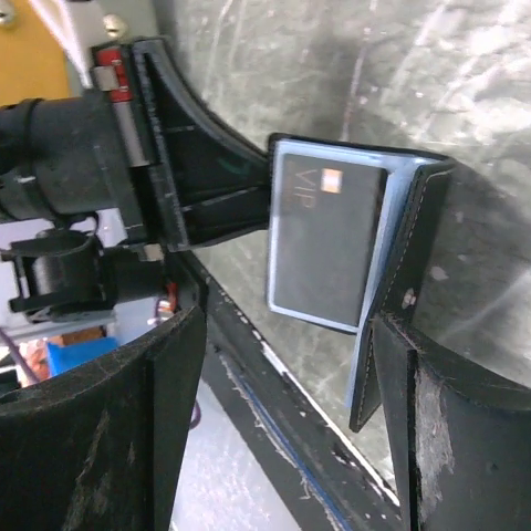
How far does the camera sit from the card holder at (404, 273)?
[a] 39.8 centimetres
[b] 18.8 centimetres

[b] 18.8 centimetres

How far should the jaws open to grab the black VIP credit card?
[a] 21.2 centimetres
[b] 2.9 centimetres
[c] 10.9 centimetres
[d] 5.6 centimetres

[d] 5.6 centimetres

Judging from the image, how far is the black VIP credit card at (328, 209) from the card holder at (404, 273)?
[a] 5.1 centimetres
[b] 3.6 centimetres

[a] 5.1 centimetres

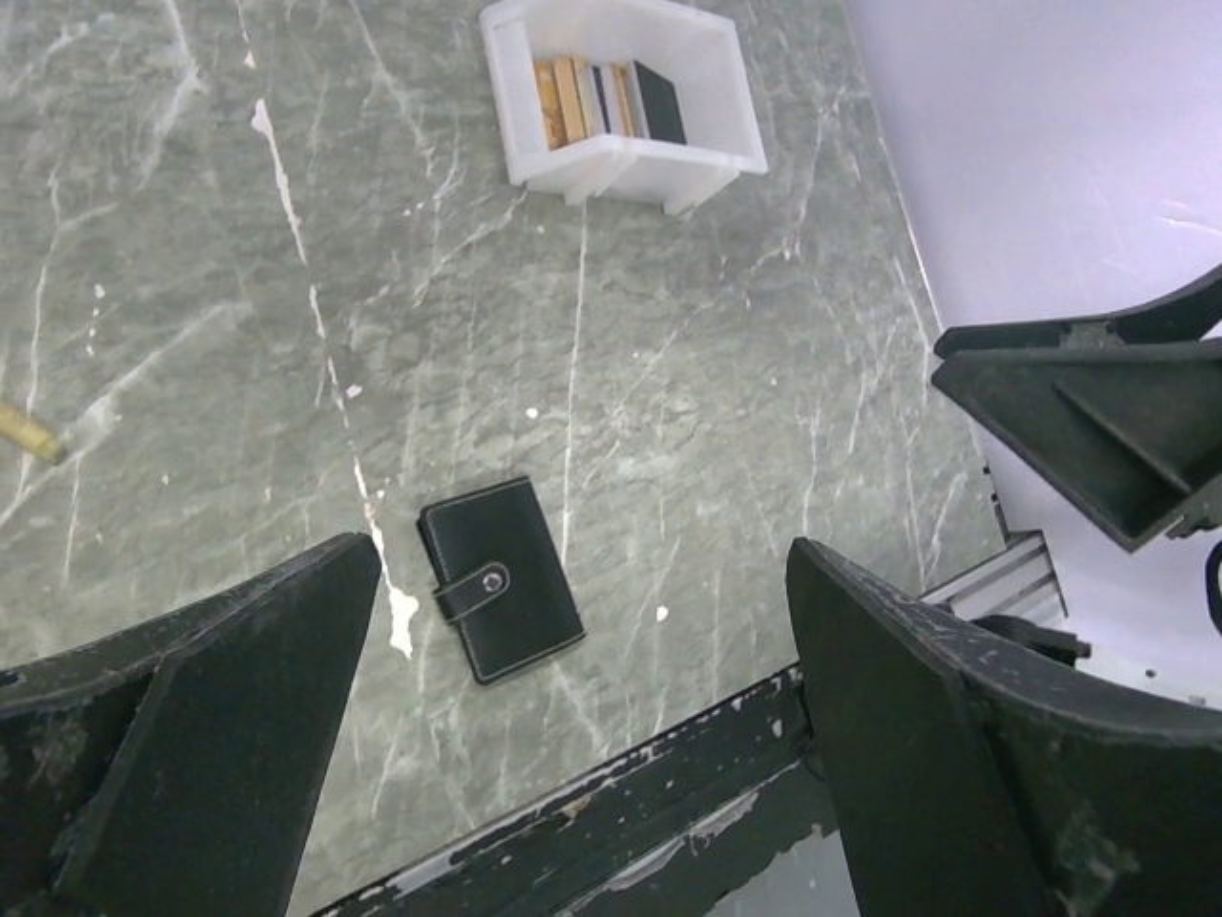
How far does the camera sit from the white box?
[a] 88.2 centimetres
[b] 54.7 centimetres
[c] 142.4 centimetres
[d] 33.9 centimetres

[b] 54.7 centimetres

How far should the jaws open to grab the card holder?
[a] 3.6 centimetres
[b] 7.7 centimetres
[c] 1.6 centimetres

[b] 7.7 centimetres

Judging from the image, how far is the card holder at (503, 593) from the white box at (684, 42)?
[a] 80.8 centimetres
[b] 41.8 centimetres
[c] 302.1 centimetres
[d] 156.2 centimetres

[b] 41.8 centimetres

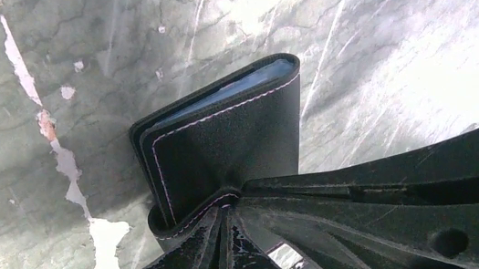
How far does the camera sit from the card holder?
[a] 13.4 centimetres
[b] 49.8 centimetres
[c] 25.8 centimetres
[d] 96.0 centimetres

[a] 13.4 centimetres

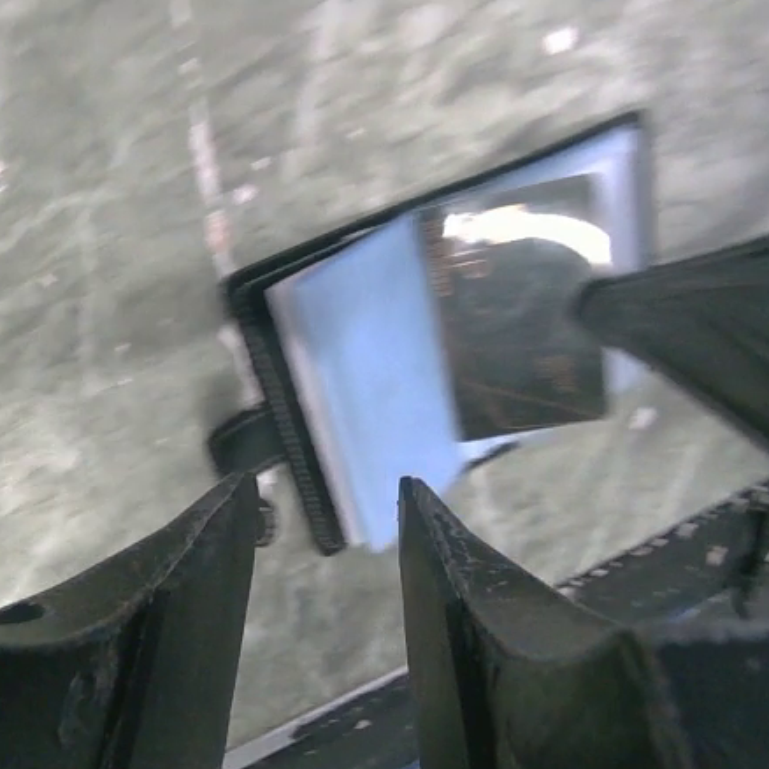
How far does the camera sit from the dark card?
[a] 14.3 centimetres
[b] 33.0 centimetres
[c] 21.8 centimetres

[c] 21.8 centimetres

